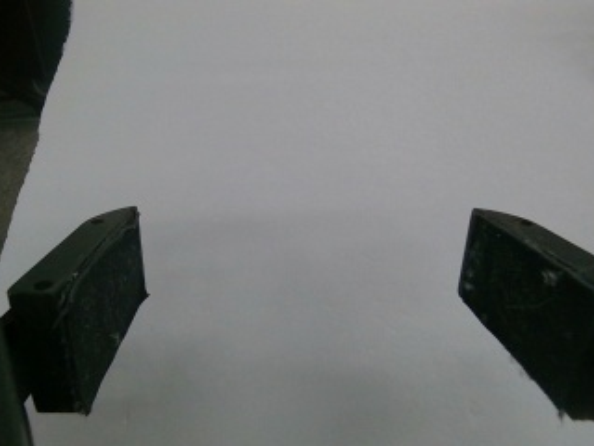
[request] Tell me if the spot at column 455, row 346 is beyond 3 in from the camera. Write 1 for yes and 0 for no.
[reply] 1
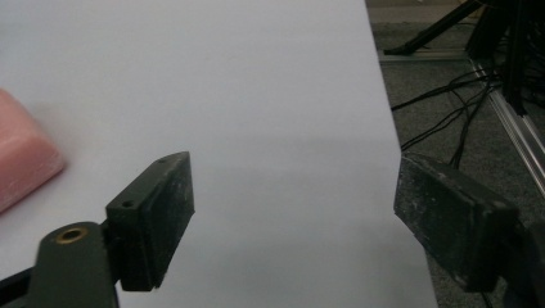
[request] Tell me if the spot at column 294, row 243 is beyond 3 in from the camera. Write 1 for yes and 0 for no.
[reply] 1
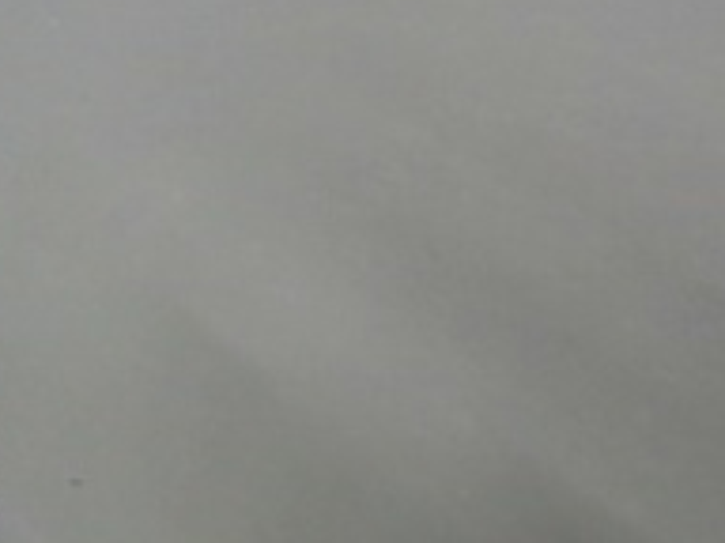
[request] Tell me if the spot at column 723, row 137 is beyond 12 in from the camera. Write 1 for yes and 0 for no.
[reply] 0
